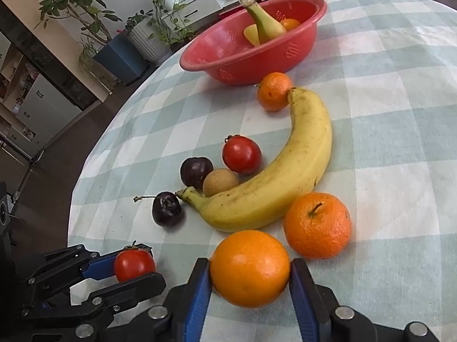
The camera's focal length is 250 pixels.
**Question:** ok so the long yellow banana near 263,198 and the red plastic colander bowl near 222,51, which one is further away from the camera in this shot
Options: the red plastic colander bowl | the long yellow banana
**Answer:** the red plastic colander bowl

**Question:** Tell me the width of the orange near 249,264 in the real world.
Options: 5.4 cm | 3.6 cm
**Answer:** 3.6 cm

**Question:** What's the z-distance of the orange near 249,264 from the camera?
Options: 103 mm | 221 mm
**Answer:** 103 mm

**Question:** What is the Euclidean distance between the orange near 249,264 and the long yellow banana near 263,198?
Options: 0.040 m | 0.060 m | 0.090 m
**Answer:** 0.060 m

